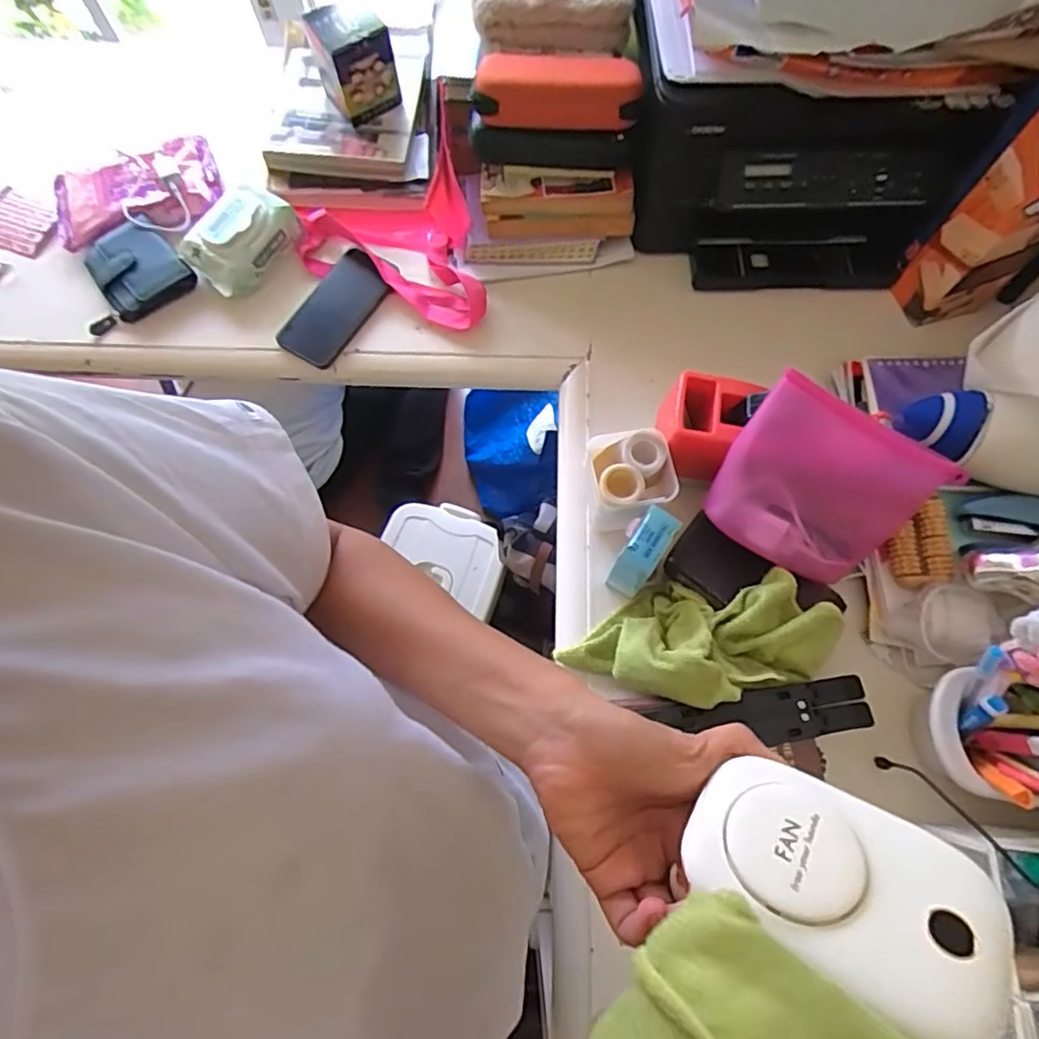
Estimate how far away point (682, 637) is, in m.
0.511
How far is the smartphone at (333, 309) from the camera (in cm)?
72.4
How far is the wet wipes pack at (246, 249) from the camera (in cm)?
72.7
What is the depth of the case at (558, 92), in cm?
61.4
